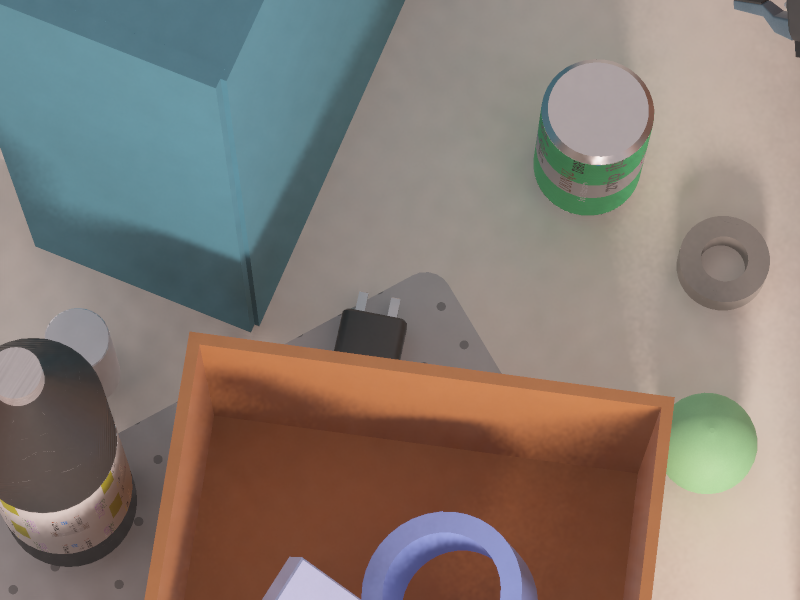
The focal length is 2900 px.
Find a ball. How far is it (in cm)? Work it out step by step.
Position in the image: (710, 443)
Edge pixels: (707, 493), (719, 395)
Size in pixels = sqrt((719 - 707)^2 + (493 - 395)^2) = 99 px
Real size ≈ 6.4 cm
Depth = focal length * real size / size in pixels = 2900 * 6.4 / 99 = 187.5 cm
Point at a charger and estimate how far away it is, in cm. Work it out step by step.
Position in the image: (371, 331)
Edge pixels: (341, 319), (405, 332)
Size in pixels = sqrt((405 - 341)^2 + (332 - 319)^2) = 65 px
Real size ≈ 4.4 cm
Depth = focal length * real size / size in pixels = 2900 * 4.4 / 65 = 196.3 cm
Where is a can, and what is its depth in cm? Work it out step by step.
Position in the image: (592, 137)
Edge pixels: (538, 125), (646, 149)
Size in pixels = sqrt((646 - 538)^2 + (149 - 125)^2) = 111 px
Real size ≈ 7.3 cm
Depth = focal length * real size / size in pixels = 2900 * 7.3 / 111 = 190.7 cm
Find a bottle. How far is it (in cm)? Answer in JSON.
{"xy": [60, 456], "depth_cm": 167.7}
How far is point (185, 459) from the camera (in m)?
1.79
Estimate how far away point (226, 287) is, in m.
1.88
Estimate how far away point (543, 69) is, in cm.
201.7
